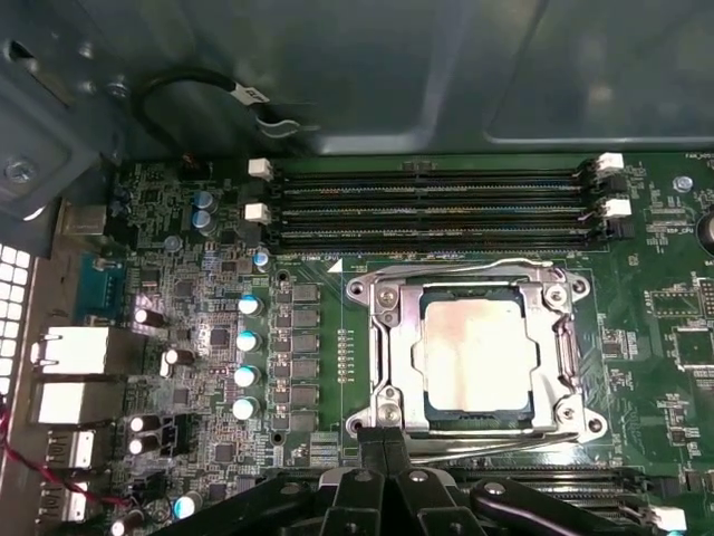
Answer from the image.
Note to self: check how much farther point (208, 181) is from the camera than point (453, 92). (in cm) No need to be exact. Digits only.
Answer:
4
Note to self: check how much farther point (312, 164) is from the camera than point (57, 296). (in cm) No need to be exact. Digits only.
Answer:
3
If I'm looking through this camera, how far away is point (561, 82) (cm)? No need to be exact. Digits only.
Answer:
16
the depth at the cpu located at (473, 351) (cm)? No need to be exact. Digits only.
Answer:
17
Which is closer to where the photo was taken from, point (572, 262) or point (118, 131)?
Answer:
point (118, 131)
